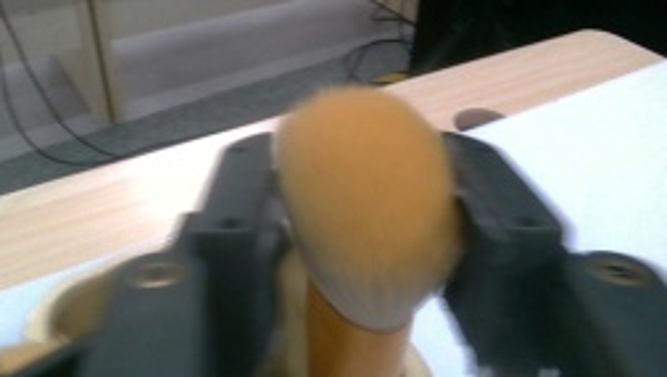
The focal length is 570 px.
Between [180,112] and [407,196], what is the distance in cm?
158.5

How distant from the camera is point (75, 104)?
4.740 feet

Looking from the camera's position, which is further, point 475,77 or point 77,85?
point 77,85

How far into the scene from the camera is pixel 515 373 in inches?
3.46

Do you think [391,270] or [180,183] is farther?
[180,183]

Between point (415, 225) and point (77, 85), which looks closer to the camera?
point (415, 225)

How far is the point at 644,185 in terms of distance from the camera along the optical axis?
1.239ft

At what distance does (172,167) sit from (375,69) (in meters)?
1.562

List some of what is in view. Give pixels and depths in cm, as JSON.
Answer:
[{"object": "brush", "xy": [362, 225], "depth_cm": 8.7}]

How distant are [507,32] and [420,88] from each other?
110.8 centimetres

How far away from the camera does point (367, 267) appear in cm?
8.6

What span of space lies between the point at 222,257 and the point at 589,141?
0.390 m

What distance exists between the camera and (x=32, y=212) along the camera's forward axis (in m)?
0.341

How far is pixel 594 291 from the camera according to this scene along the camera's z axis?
70mm

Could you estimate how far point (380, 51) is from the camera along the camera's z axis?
1.979 metres

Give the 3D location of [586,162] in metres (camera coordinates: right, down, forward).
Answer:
(0.169, -0.018, 0.392)

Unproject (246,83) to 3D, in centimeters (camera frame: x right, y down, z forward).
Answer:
(-27.2, -32.8, 175.1)

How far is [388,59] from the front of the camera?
1.937 metres
